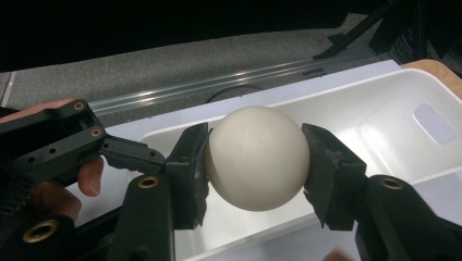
(1) If the centre marker had to be moved to sit on the long white bin near x=383, y=109, should the marker go right or left?
Solution: right
(2) Would the long white bin near x=383, y=109 mostly fit inside a crop of the image's left half?
Solution: no
